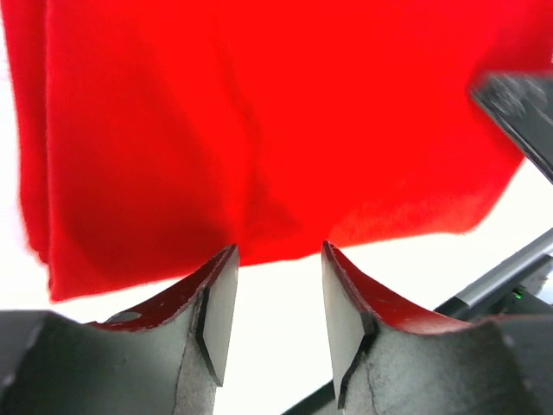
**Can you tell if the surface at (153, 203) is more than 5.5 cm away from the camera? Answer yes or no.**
yes

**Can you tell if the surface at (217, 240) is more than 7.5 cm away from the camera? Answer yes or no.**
yes

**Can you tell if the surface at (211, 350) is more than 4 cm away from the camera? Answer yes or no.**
yes

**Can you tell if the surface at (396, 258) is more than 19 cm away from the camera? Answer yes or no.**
yes

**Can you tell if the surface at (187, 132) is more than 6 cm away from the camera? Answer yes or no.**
yes

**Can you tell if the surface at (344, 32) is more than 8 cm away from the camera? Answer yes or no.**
yes

